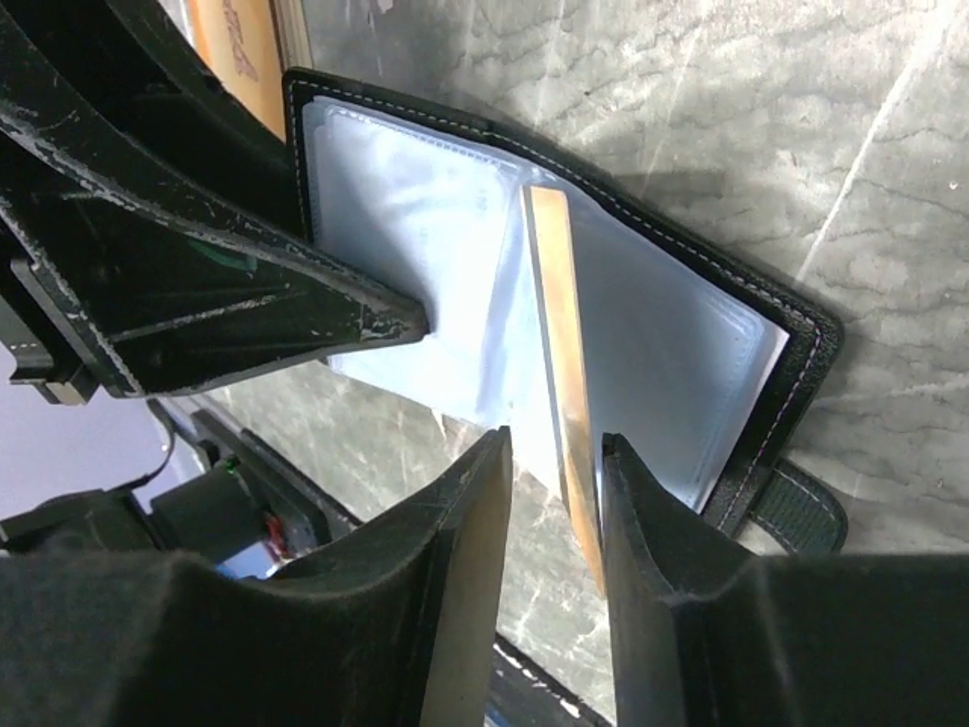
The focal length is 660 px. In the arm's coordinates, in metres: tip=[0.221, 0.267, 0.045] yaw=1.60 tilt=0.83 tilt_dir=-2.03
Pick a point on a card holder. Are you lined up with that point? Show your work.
Card holder: pixel (710, 347)
Going straight down, the gripper lands at: (635, 393)
Gap right in the picture ≈ 0.020 m
Gap up in the picture ≈ 0.021 m
Picture right, in the arm's axes = (cos(yaw), sin(yaw)) = (cos(1.60), sin(1.60)) = (-0.029, 1.000)
Picture up, in the arm's axes = (-sin(yaw), cos(yaw)) = (-1.000, -0.029)
Move = gap right × picture right + gap up × picture up = 0.020 × (-0.029, 1.000) + 0.021 × (-1.000, -0.029) = (-0.022, 0.019) m
Target = tip + move = (0.221, 0.267) + (-0.022, 0.019) = (0.199, 0.286) m
Distance to move = √((-0.022)² + 0.019²) = 0.029 m
Lined up (within 0.02 m)? 0.029 ≥ 0.02, so no
